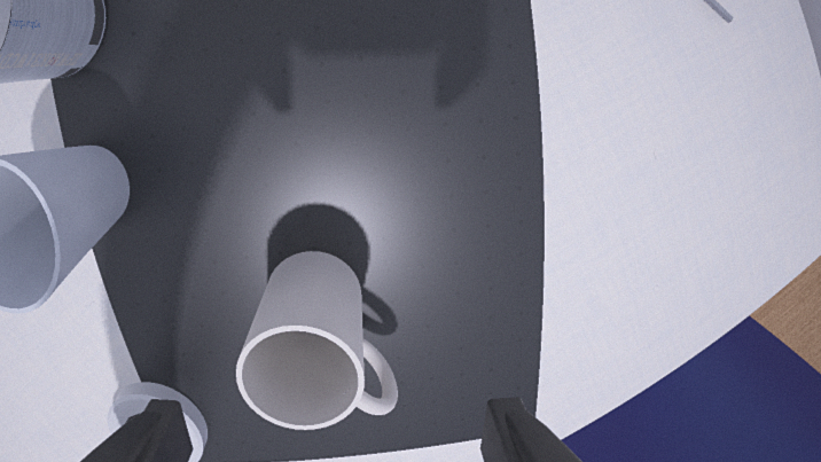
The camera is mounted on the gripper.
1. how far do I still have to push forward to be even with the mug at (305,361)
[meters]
0.172 meters
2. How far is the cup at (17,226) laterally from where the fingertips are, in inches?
Left 8.5 inches
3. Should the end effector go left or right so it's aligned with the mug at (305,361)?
Left
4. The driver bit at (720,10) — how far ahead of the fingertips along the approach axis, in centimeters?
20.5 centimeters
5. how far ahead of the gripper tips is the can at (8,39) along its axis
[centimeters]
10.1 centimeters
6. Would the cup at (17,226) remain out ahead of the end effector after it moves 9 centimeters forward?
Yes
